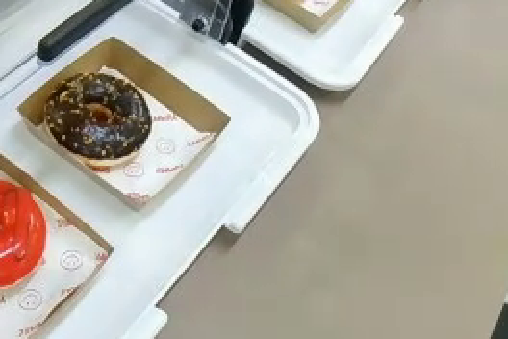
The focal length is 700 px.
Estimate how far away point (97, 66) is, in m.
0.639
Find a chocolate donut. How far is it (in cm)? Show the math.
Position in the image: (97, 116)
Endpoints: (55, 90), (142, 143)
Span in the image = sqrt((142 - 55)^2 + (143 - 90)^2) = 102 px
Physical span: about 9.1 cm
Distance = focal length * physical span / span in the image = 700 * 9.1 / 102 = 62.5 cm
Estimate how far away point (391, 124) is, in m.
0.713
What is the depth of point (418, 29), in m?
0.814
